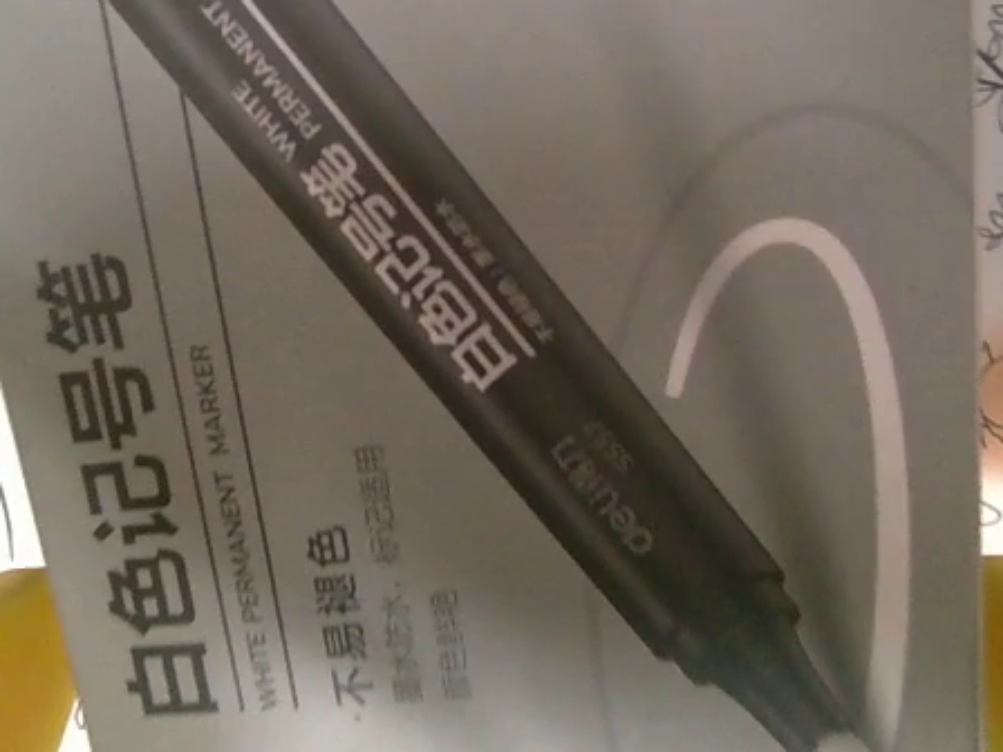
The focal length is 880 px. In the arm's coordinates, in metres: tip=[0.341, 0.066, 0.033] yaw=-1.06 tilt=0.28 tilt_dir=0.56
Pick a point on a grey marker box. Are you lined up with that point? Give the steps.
Grey marker box: at (446, 305)
Going straight down, the gripper lands at: (514, 602)
Error right in the picture ~ -0.005 m
Error up in the picture ~ 0.036 m
Picture right, in the arm's axes = (cos(yaw), sin(yaw)) = (cos(-1.06), sin(-1.06)) = (0.489, -0.872)
Picture up, in the arm's axes = (-sin(yaw), cos(yaw)) = (0.872, 0.489)
Move = error right * picture right + error up * picture up = -0.005 * (0.489, -0.872) + 0.036 * (0.872, 0.489) = (0.029, 0.022) m
New position = tip + move = (0.341, 0.066) + (0.029, 0.022) = (0.370, 0.088) m
Length of the move = sqrt(0.029**2 + 0.022**2) = 0.036 m
Lined up (within 0.02 m)? 0.036 >= 0.02, so no
